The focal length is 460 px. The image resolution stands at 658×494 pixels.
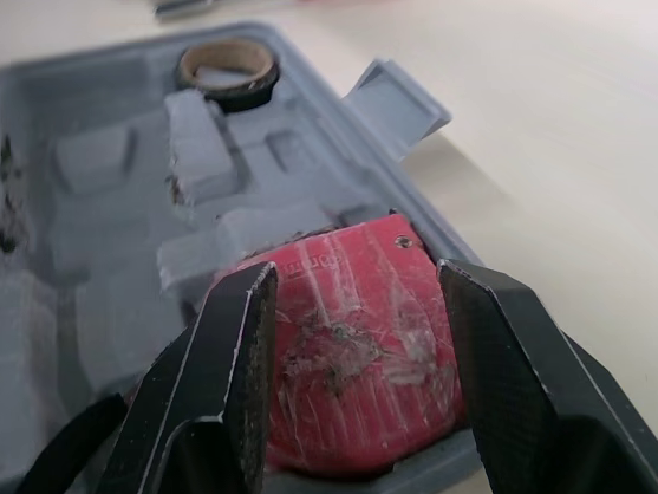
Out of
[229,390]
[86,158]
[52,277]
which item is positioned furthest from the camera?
[86,158]

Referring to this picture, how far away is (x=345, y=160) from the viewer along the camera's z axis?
0.15m

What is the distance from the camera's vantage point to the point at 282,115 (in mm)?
180

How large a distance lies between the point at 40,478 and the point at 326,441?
53 millimetres

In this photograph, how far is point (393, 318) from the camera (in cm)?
10.0

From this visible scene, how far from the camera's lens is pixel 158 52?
0.604 feet

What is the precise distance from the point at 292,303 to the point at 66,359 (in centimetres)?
6.1

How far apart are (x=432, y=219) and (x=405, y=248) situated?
0.050ft

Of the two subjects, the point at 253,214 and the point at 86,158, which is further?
the point at 86,158

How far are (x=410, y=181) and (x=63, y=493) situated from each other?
0.364 feet

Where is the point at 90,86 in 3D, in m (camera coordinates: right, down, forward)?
(-0.095, -0.064, 0.179)

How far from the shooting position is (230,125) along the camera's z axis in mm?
175

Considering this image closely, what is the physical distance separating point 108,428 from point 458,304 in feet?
0.26

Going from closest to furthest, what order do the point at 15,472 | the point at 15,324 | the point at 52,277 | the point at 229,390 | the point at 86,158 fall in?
the point at 229,390, the point at 15,472, the point at 15,324, the point at 52,277, the point at 86,158

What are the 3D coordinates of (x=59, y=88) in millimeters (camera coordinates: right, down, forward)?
(-105, -62, 176)

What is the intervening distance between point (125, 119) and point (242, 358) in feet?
0.49

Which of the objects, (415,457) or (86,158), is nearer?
(415,457)

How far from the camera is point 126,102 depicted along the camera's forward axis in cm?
18.5

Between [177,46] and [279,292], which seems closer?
[279,292]

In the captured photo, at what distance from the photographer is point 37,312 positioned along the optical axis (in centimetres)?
11.5

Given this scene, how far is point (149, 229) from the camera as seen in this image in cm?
14.6

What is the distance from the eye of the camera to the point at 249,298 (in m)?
0.09

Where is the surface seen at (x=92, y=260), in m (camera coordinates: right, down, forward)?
(-0.071, 0.004, 0.136)
